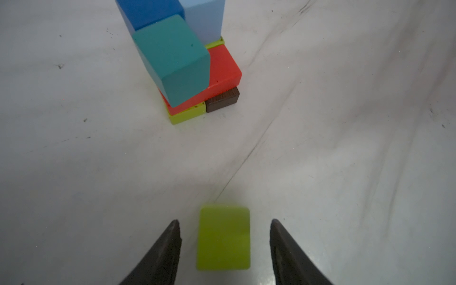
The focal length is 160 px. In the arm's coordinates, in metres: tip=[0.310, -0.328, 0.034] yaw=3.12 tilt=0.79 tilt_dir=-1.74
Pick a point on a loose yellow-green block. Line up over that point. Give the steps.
Loose yellow-green block: at (223, 237)
Going straight down, the gripper lands at: (224, 230)
Gap right in the image ≈ 0.000 m
Gap up in the image ≈ -0.004 m
Image right, in the arm's axes = (cos(yaw), sin(yaw)) = (cos(3.12), sin(3.12)) = (-1.000, 0.022)
Image up, in the arm's axes = (-sin(yaw), cos(yaw)) = (-0.022, -1.000)
Move = gap right * image right + gap up * image up = 0.000 * (-1.000, 0.022) + (-0.004) * (-0.022, -1.000) = (0.000, 0.004) m
Target = tip + move = (0.310, -0.328) + (0.000, 0.004) = (0.310, -0.324) m
Length of the move = sqrt(0.000^2 + 0.004^2) = 0.004 m
Lined up already (within 0.02 m)? 0.004 < 0.02, so yes
